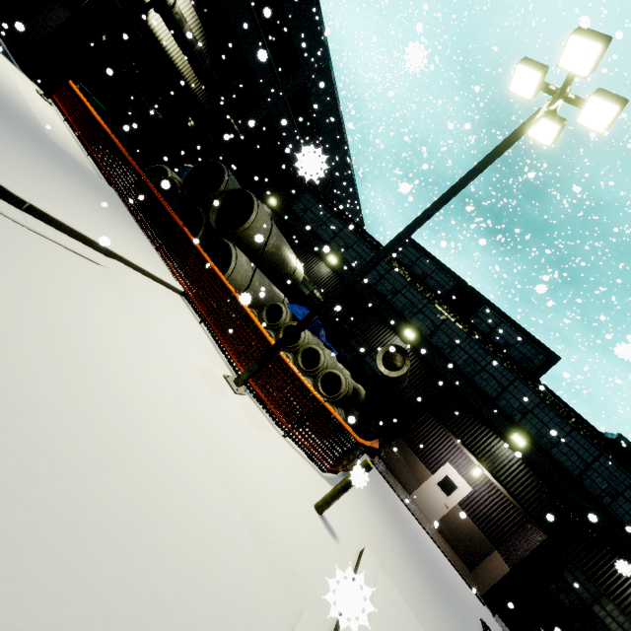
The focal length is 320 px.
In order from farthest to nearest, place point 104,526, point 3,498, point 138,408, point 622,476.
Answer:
1. point 622,476
2. point 138,408
3. point 104,526
4. point 3,498

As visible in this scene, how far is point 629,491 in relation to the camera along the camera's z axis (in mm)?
11883

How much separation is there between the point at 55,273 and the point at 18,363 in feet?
7.33

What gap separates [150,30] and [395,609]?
2316 cm

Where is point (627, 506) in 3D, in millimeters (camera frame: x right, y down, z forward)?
(11645, 7119, 11773)

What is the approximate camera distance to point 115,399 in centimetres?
381

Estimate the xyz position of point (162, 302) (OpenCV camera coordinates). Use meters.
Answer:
(-3.49, -0.30, 7.18)

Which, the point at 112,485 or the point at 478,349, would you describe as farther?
the point at 478,349

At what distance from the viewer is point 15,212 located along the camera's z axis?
4910 millimetres

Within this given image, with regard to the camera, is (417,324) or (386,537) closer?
(386,537)

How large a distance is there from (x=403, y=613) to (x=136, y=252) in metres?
9.17

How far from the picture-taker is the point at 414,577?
7.62 meters

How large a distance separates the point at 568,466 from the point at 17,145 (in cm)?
1972

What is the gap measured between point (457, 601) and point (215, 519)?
31.6 feet

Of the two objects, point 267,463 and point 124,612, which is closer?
point 124,612

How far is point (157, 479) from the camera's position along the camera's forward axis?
3.44 metres

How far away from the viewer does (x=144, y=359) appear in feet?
16.5

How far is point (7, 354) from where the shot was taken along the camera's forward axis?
3.04m

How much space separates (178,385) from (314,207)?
16484 millimetres

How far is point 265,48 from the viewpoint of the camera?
62.4ft

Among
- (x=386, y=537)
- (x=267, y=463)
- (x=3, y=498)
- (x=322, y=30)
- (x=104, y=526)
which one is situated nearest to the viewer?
(x=3, y=498)

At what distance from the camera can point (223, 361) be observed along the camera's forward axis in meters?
7.65

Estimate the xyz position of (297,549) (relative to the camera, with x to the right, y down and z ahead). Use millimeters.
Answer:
(-255, 3270, 4406)
